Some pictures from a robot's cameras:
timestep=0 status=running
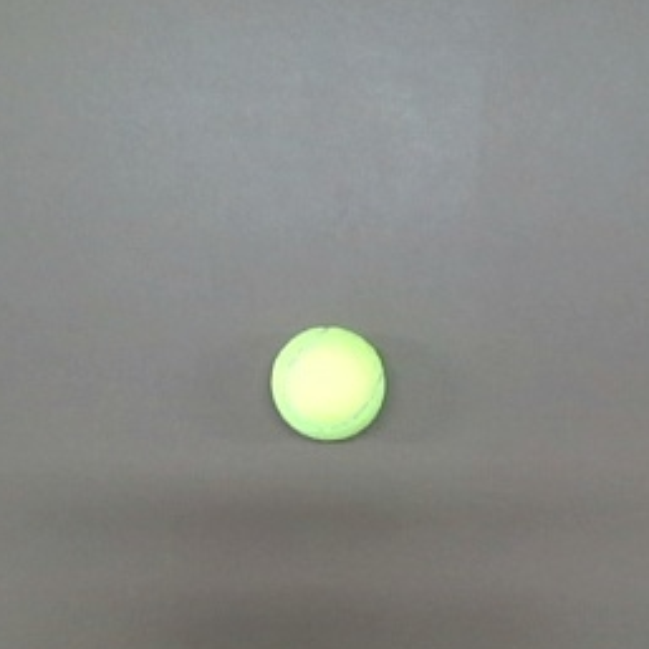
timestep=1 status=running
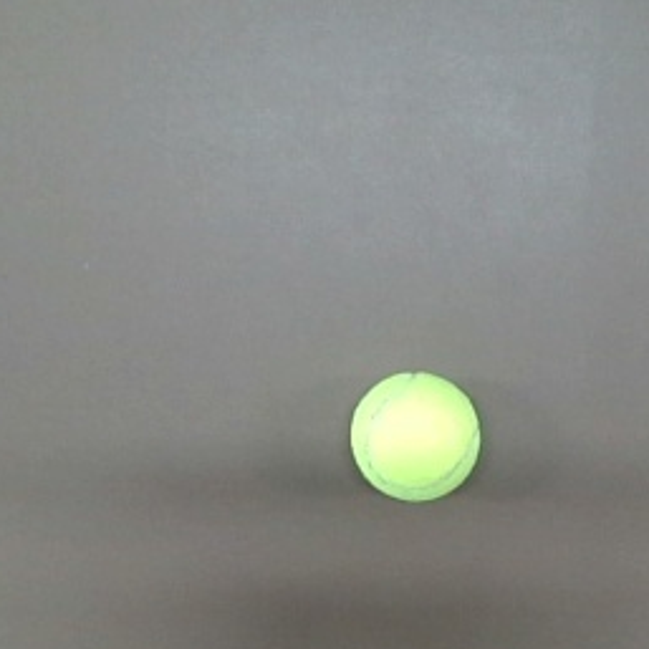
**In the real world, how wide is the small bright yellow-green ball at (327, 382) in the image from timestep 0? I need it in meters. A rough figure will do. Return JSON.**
{"result_m": 0.07}

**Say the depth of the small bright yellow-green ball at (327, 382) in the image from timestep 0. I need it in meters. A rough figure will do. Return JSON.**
{"result_m": 0.55}

